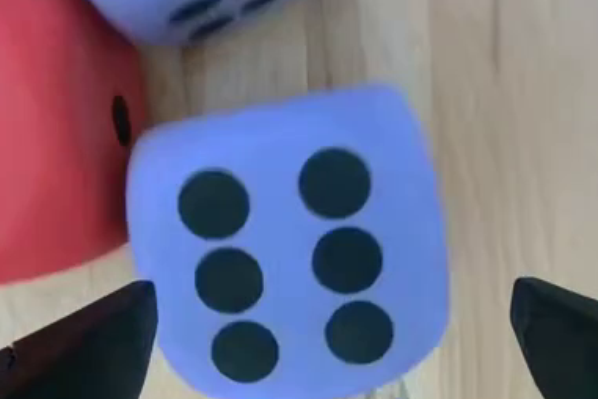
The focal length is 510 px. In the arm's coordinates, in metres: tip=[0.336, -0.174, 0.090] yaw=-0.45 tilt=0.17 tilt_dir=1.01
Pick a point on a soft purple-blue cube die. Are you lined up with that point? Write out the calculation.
Soft purple-blue cube die: pixel (283, 241)
Going straight down, the gripper lands at: (327, 274)
Error right in the picture ≈ -0.011 m
Error up in the picture ≈ 0.008 m
Picture right, in the arm's axes = (cos(yaw), sin(yaw)) = (cos(-0.45), sin(-0.45)) = (0.900, -0.435)
Picture up, in the arm's axes = (-sin(yaw), cos(yaw)) = (0.435, 0.900)
Move = error right × picture right + error up × picture up = -0.011 × (0.900, -0.435) + 0.008 × (0.435, 0.900) = (-0.006, 0.012) m
New position = tip + move = (0.336, -0.174) + (-0.006, 0.012) = (0.330, -0.162) m
Length of the move = √((-0.006)² + 0.012²) = 0.013 m
Lined up (within 0.02 m)? 0.013 < 0.02, so yes
